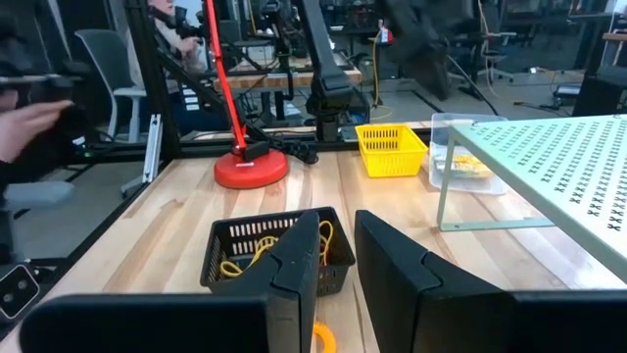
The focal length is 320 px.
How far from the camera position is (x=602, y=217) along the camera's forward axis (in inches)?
8.23

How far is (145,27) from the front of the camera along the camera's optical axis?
0.618 meters

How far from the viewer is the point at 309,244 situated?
0.261ft

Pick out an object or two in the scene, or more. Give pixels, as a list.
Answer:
- person [17, 125]

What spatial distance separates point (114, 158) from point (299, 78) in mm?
1014

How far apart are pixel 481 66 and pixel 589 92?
4.213ft

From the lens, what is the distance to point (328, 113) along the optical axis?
2.278 ft

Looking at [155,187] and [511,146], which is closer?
[511,146]

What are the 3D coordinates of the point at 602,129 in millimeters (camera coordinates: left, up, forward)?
(-319, 49, 348)

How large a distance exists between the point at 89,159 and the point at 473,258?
2.655 feet

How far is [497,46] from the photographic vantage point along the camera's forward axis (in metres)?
3.697

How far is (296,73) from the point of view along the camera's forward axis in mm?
1611

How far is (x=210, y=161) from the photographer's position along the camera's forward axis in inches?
27.95

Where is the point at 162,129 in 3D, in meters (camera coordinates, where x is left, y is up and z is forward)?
(0.326, 0.097, 0.695)

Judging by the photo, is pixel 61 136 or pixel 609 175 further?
pixel 61 136

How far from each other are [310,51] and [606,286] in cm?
59.7

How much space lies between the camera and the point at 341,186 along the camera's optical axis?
579mm

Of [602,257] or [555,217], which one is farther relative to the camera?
[555,217]
